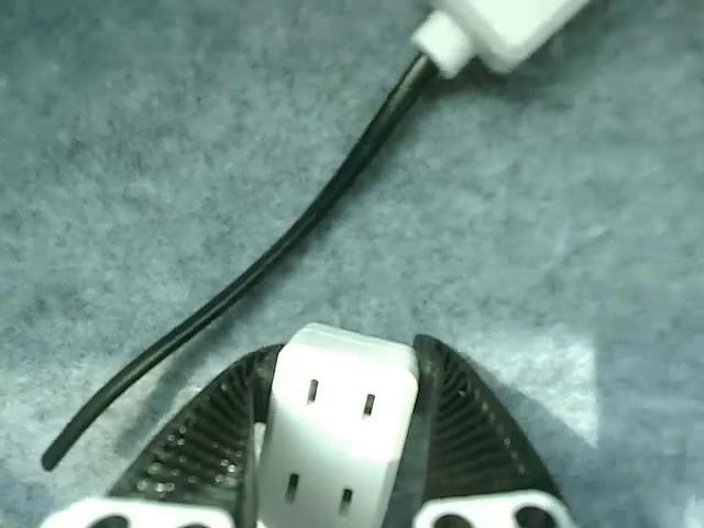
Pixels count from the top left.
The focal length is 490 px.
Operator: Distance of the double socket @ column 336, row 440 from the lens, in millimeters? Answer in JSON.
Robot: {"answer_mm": 104}
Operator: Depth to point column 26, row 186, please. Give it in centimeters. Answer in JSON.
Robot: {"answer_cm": 12.4}
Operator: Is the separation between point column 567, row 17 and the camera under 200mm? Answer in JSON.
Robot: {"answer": true}
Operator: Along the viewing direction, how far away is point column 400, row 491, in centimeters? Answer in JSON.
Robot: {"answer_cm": 12.7}
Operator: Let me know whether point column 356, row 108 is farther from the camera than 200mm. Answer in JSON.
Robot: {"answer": false}
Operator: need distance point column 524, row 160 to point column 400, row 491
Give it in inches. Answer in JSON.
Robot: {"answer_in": 3.4}
